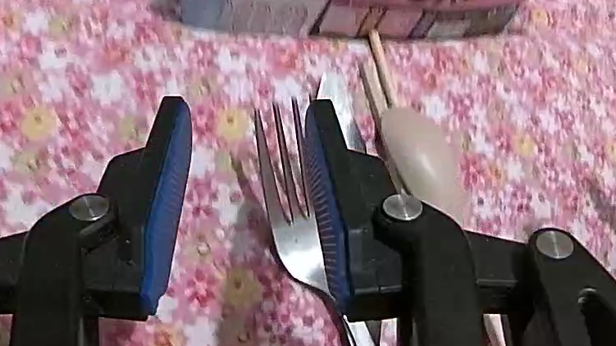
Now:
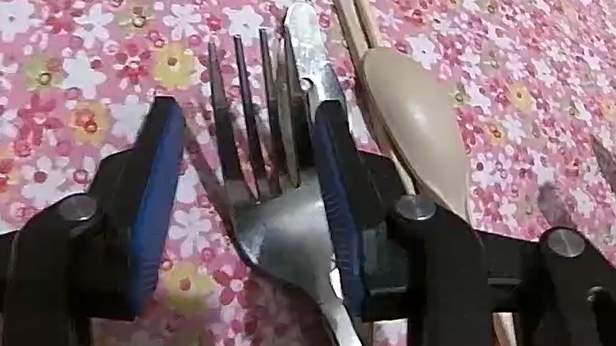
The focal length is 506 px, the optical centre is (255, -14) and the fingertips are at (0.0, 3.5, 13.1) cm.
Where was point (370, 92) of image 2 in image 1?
[385, 143]
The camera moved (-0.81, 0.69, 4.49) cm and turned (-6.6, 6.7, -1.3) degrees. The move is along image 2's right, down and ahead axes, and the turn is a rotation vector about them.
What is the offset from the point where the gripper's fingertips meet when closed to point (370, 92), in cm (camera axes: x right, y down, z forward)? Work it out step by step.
In image 1: (385, 143)
Lens distortion: too large to triangulate
Estimated depth ≈ 14.8 cm
Right of the camera ≈ 3.5 cm
Down from the camera ≈ 3.2 cm
From the fingertips = (right, down, depth) − fingertips = (3.5, 3.2, 14.8) − (0.0, 3.5, 13.1) = (3.5, -0.3, 1.7) cm
If I closed now, would that point be between the fingertips? no
